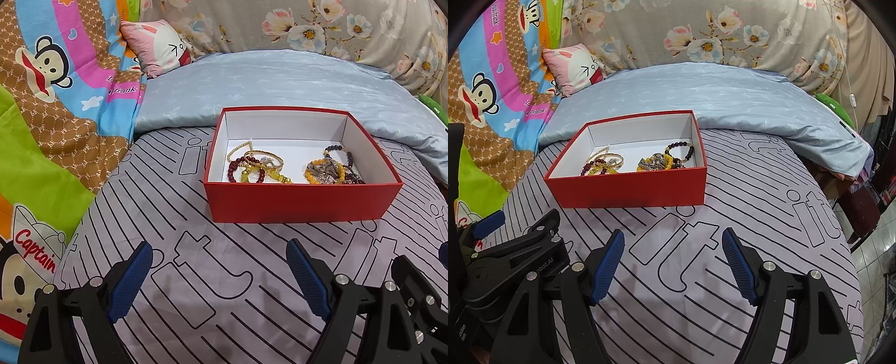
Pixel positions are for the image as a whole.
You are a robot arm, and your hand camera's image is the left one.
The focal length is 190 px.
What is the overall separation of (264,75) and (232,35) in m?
0.536

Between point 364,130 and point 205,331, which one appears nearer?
point 205,331

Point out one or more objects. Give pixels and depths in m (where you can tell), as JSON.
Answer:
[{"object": "light blue quilt", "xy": [280, 83], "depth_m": 0.474}, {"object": "red box", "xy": [301, 201], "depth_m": 0.176}, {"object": "pink rabbit pillow", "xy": [159, 46], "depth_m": 0.676}, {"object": "colourful monkey-print blanket", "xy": [32, 112]}]

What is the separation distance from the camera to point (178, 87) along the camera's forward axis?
526 mm

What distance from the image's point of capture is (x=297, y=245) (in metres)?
0.101

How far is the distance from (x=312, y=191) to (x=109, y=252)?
0.242 m

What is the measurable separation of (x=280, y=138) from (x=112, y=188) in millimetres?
307

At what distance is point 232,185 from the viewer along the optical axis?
172mm

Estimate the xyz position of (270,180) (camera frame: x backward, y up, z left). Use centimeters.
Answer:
(-25.9, 0.3, -6.4)

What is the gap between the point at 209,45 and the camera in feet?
2.911

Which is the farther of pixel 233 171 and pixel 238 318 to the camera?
pixel 233 171

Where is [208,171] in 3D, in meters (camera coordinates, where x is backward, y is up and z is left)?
(-0.192, 0.011, 0.016)

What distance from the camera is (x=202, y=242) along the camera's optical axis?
202 mm

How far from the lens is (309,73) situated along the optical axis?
0.568 m

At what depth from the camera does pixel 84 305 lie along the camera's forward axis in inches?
1.84

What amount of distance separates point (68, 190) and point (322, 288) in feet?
1.221

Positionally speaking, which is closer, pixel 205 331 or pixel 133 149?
pixel 205 331

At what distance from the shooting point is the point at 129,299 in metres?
0.071
